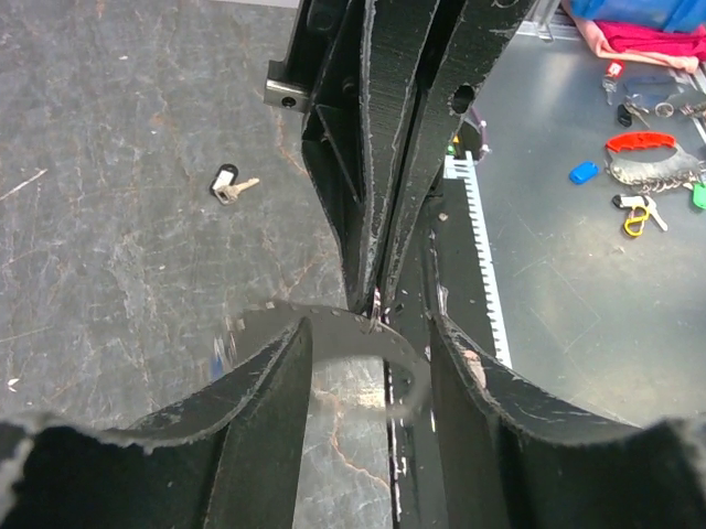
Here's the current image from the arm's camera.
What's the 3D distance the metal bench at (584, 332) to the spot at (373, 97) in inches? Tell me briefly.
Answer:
I get 17.8 inches.
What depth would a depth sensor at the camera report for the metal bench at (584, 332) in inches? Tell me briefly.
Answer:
It's 19.9 inches away.
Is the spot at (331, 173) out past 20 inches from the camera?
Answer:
No
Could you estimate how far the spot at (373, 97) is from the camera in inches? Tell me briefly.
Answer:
Estimated at 5.8 inches.
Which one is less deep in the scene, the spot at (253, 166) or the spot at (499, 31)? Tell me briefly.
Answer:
The spot at (499, 31), it seems.
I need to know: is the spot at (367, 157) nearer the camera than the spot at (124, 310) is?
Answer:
Yes
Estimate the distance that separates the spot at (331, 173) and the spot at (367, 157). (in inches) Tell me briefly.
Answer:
Estimated: 1.6 inches.
